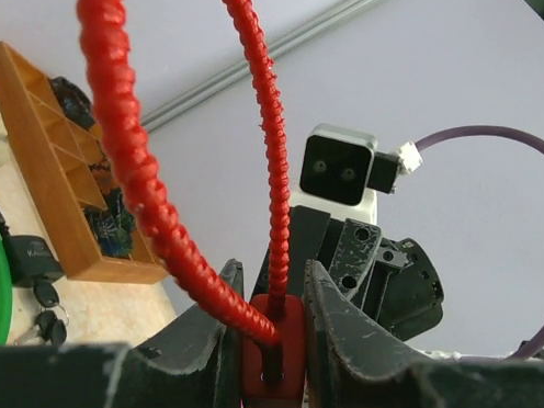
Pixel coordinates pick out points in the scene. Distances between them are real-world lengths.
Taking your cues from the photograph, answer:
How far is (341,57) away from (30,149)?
647 mm

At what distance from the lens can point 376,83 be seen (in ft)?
2.964

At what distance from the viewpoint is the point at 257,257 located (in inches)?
33.48

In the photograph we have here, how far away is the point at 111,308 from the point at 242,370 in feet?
1.690

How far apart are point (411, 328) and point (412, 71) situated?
0.711 metres

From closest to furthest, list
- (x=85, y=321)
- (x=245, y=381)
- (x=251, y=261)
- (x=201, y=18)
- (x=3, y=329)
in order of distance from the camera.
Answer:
(x=245, y=381) → (x=3, y=329) → (x=85, y=321) → (x=201, y=18) → (x=251, y=261)

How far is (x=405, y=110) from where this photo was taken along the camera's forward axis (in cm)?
88.0

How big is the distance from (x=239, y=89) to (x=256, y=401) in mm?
892

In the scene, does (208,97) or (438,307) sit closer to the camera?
(438,307)

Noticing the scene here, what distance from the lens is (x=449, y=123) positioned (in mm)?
859

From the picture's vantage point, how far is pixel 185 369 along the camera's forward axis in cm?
6.2

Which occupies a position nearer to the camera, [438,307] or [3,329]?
[438,307]

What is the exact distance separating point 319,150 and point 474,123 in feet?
2.315

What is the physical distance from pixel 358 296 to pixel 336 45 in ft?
2.684

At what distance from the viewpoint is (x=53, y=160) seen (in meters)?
0.542

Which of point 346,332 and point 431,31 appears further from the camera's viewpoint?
point 431,31

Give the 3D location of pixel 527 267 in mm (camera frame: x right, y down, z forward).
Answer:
(464, 115, 768)

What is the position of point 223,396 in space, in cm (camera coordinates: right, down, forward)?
(-1.1, 4.1, 9.1)

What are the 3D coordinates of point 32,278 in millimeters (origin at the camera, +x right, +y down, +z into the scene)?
(-235, 73, 416)

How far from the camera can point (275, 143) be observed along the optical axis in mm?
99

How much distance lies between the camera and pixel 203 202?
893 mm

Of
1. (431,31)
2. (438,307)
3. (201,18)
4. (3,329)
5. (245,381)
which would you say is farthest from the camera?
(431,31)

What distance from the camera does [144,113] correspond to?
92.9cm
